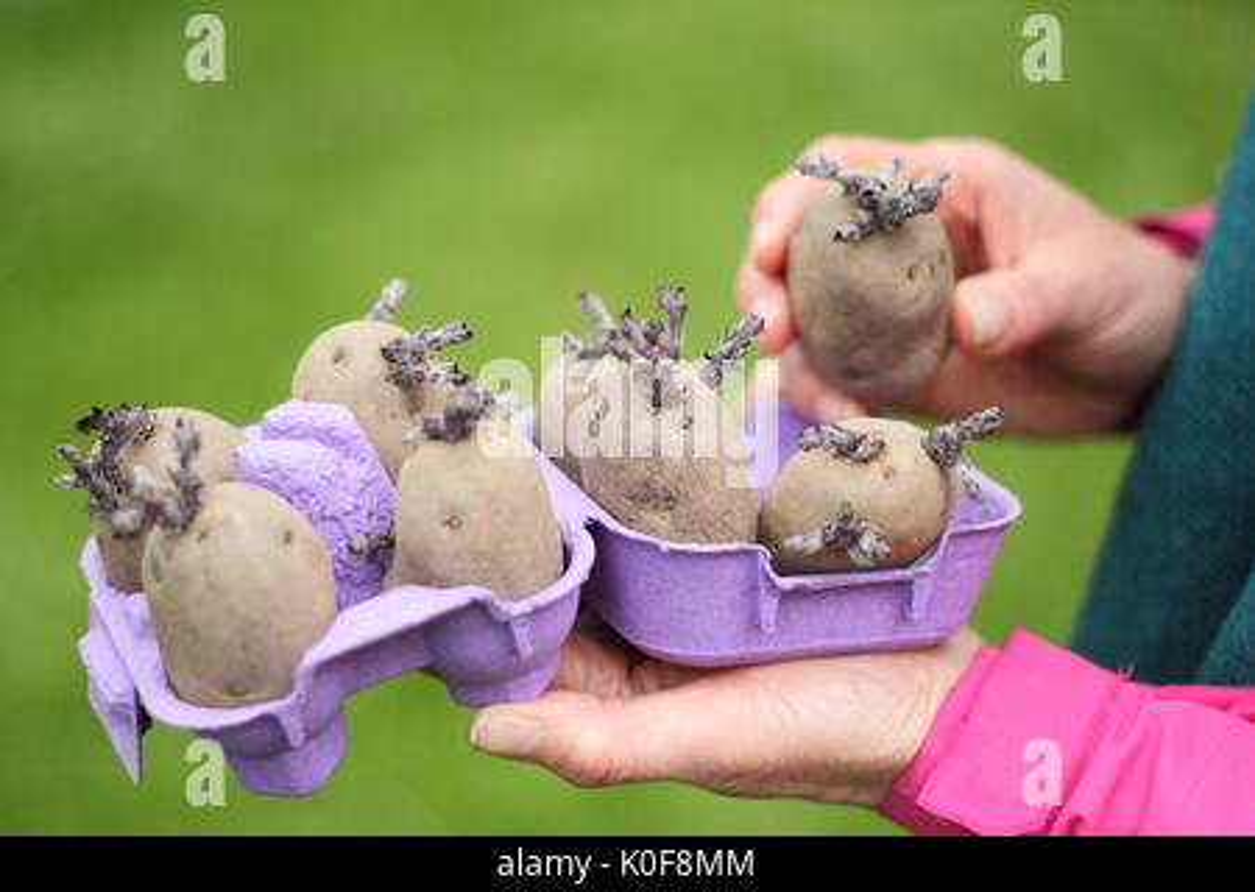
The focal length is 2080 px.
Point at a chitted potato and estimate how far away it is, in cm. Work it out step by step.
Pixel: (665, 430)
Edges: (659, 288), (687, 542)
Apparent span = sqrt((687 - 659)^2 + (542 - 288)^2) = 256 px
Physical span: about 7.4 cm
Distance = focal length * physical span / apparent span = 2080 * 7.4 / 256 = 60.1 cm
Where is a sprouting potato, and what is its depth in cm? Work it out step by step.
Pixel: (230, 583)
Edges: (179, 425), (266, 698)
Apparent span = sqrt((266 - 179)^2 + (698 - 425)^2) = 287 px
Physical span: about 7.6 cm
Distance = focal length * physical span / apparent span = 2080 * 7.6 / 287 = 55.1 cm
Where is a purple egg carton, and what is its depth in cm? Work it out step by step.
Pixel: (358, 631)
Edges: (90, 687), (592, 547)
Apparent span = sqrt((592 - 90)^2 + (687 - 547)^2) = 521 px
Physical span: about 14.5 cm
Distance = focal length * physical span / apparent span = 2080 * 14.5 / 521 = 57.9 cm
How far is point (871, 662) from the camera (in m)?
0.65
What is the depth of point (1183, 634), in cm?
73.9
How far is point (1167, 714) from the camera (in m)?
0.62
